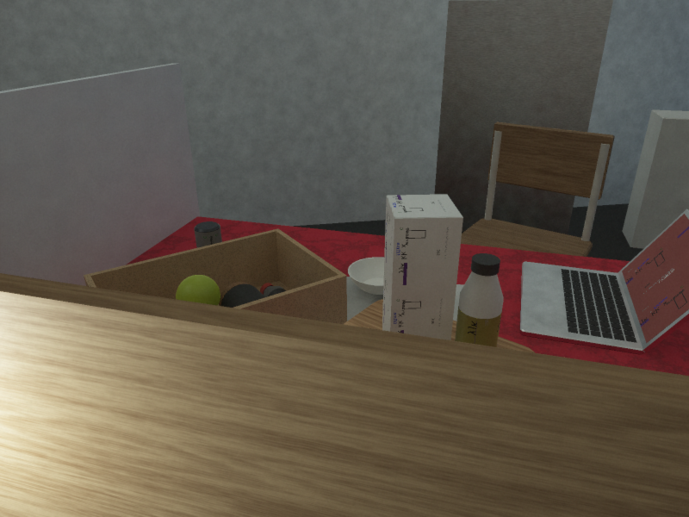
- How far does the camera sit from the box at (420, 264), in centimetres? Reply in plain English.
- It's 55.9 cm away.
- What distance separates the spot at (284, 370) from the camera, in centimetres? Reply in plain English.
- It's about 28.8 cm away.
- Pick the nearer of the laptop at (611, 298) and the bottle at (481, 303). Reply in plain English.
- Looks like the bottle.
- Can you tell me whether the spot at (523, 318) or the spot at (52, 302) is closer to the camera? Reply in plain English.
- The nearer one is the spot at (52, 302).
